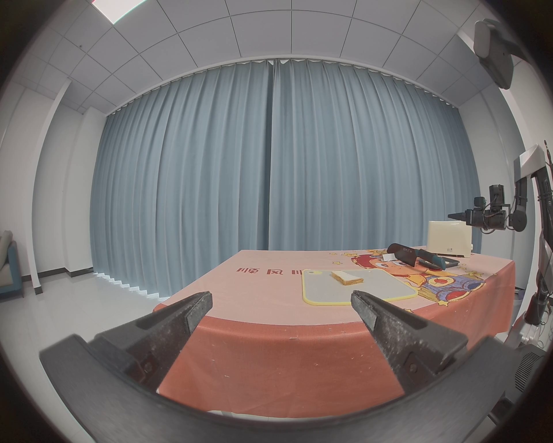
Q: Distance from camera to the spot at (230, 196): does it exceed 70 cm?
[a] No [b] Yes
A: b
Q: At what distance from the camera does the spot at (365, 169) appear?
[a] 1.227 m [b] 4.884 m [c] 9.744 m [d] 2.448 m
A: a
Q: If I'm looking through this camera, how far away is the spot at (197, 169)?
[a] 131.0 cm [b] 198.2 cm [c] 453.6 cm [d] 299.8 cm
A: a
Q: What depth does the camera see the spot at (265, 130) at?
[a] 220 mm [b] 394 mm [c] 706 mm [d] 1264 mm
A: d
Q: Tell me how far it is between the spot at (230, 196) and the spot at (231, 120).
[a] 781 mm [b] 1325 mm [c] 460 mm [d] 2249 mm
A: a
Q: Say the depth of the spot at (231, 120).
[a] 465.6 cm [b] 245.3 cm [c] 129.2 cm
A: c
